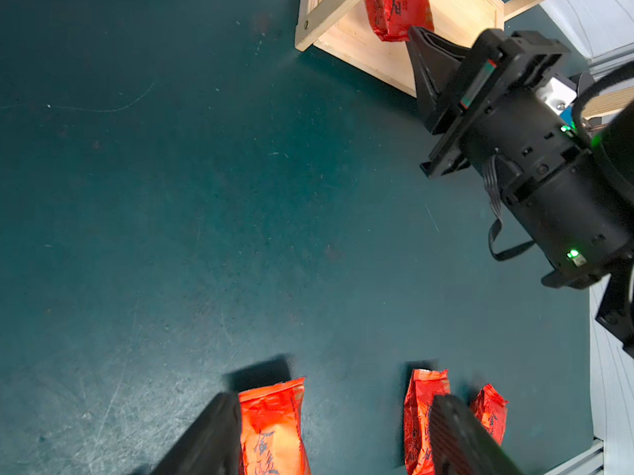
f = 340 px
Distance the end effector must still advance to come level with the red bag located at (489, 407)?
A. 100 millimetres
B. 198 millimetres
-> B.
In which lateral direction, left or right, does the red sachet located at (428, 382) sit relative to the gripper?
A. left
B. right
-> B.
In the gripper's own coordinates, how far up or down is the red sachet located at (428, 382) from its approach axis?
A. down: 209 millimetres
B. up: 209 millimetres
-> A.
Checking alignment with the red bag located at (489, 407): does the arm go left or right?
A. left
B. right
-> B.
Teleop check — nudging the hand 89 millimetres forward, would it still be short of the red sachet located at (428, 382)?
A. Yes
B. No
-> A.
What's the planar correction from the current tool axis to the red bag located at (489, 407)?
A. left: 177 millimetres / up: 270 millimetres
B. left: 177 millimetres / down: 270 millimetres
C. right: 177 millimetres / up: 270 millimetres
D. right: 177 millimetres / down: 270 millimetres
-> D.
